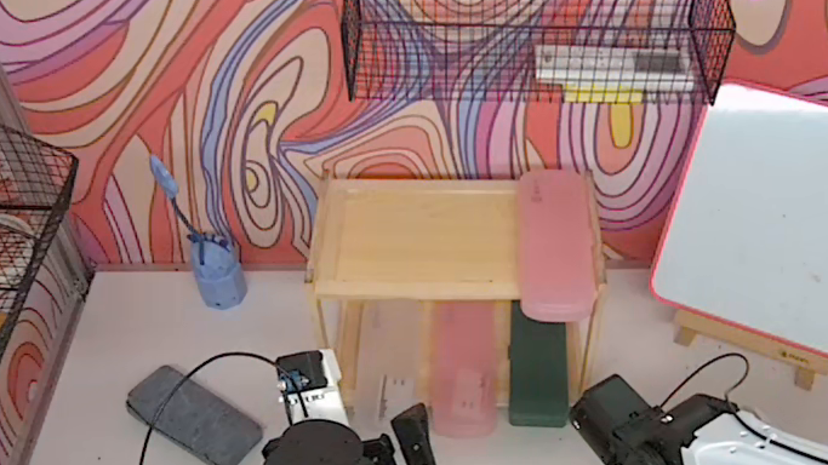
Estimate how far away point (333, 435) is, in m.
0.624
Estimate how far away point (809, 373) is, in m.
1.084
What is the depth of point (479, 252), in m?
0.964
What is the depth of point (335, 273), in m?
0.931
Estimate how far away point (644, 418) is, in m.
0.768
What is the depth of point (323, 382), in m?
0.701
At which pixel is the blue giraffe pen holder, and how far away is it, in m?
(221, 279), 1.147 m
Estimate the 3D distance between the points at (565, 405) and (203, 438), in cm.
41.7
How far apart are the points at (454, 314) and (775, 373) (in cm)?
41.1
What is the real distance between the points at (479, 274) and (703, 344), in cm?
37.0
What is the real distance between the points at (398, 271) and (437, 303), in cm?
22.7
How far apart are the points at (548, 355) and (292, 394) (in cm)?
45.8
